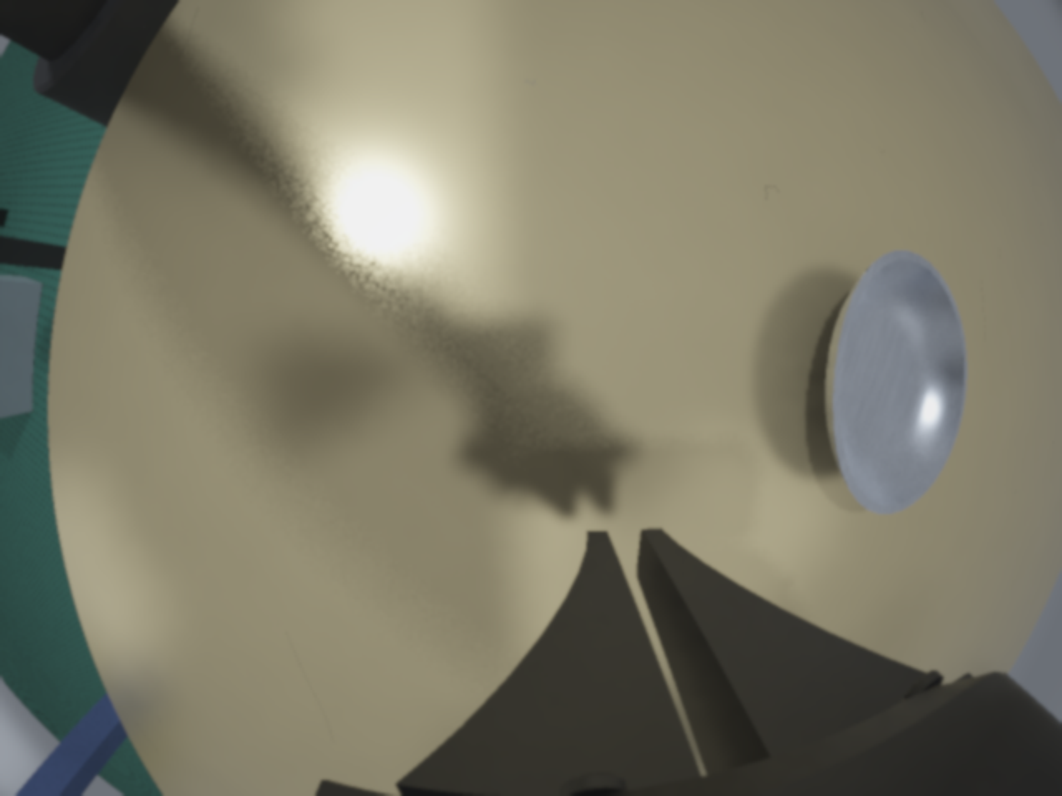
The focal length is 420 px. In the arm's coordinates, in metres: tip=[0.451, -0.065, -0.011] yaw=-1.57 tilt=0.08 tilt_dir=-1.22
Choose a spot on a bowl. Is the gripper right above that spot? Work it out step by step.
Bowl: at (895, 382)
Where the gripper would land: (603, 522)
Gap right in the image ≈ 0.114 m
Gap up in the image ≈ 0.042 m
Image right, in the arm's axes = (cos(yaw), sin(yaw)) = (cos(-1.57), sin(-1.57)) = (0.001, -1.000)
Image up, in the arm's axes = (-sin(yaw), cos(yaw)) = (1.000, 0.001)
Move = gap right × image right + gap up × image up = 0.114 × (0.001, -1.000) + 0.042 × (1.000, 0.001) = (0.042, -0.114) m
Goal = tip + move = (0.451, -0.065) + (0.042, -0.114) = (0.493, -0.179) m
Length of the move = √(0.042² + (-0.114)²) = 0.121 m
Lined up (within 0.02 m)? 0.121 ≥ 0.02, so no
